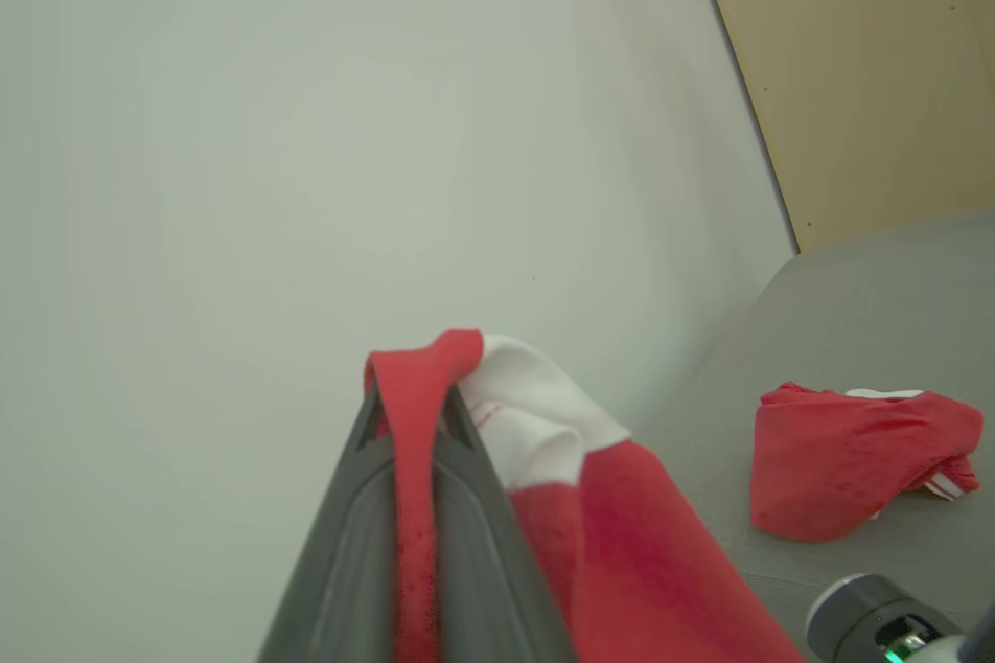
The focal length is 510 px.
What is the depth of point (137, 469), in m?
0.614
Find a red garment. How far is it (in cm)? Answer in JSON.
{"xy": [851, 451], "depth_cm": 46.4}
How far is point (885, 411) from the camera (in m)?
0.452
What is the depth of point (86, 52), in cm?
61.5
